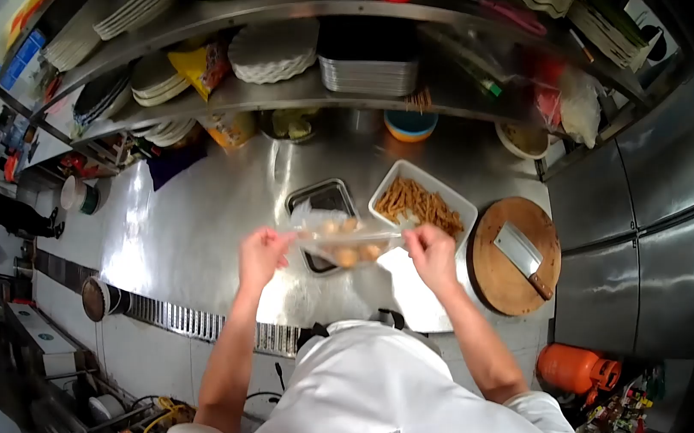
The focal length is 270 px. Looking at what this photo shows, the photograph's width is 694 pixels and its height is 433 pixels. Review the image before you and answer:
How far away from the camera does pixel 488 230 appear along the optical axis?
2.322 ft

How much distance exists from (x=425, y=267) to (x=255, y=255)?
11.34 inches

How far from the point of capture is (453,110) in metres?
0.514

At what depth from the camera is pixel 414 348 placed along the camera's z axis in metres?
0.414

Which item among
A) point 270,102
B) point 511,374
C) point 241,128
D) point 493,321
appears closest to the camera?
point 511,374

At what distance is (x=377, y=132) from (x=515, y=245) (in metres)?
0.573

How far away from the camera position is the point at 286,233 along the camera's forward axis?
0.471 meters

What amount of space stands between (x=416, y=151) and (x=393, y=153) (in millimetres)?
82

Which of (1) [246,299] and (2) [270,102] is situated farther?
(2) [270,102]

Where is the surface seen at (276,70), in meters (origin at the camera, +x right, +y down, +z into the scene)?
(-0.141, -0.300, 0.468)

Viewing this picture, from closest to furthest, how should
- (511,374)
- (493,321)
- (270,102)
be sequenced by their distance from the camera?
(511,374), (270,102), (493,321)

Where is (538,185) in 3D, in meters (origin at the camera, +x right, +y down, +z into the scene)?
(0.702, -0.113, 0.778)

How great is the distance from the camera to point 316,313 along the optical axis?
2.310 ft

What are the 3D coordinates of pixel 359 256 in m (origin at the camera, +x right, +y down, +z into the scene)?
(0.027, 0.081, 0.538)

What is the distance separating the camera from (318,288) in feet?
2.353

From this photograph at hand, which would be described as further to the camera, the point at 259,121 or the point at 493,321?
the point at 259,121

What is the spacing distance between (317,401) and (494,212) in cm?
70.6

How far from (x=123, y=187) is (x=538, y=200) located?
5.459 ft

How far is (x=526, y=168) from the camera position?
0.807m

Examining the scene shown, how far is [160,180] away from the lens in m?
0.821

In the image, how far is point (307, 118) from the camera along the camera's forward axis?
85.3cm

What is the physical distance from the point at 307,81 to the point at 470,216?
551 millimetres

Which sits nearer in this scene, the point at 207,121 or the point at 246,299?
the point at 246,299
